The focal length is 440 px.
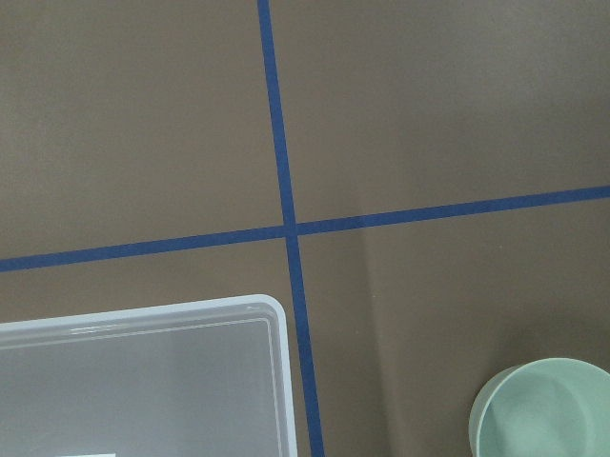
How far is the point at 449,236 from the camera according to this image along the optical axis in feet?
1.170

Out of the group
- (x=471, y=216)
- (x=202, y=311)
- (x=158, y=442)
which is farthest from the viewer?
(x=471, y=216)

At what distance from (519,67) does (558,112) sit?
0.166ft

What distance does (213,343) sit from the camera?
340 mm

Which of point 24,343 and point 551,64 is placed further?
point 551,64

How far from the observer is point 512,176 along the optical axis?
365 mm

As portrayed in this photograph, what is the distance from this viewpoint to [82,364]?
0.335 m

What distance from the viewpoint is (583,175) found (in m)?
0.367

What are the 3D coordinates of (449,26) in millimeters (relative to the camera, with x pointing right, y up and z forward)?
(124, 177, 382)

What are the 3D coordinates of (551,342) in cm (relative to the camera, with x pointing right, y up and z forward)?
(19.3, -8.8, 34.8)

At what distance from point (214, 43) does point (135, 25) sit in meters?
0.069

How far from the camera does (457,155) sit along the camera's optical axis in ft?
1.201

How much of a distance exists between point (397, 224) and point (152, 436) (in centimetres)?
24.8

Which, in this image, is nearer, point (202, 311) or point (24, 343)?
point (202, 311)

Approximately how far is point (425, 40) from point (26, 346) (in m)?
0.405

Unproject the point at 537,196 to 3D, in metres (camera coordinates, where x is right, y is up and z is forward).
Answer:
(0.190, 0.028, 0.363)

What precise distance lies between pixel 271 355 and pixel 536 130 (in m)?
0.285

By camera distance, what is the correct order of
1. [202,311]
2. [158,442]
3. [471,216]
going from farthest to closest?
[471,216], [158,442], [202,311]

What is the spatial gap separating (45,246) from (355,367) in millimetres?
260

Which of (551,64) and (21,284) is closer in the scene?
(21,284)

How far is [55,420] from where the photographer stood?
329 mm

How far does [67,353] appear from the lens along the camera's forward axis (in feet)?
1.103

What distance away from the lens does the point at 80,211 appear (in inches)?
13.84
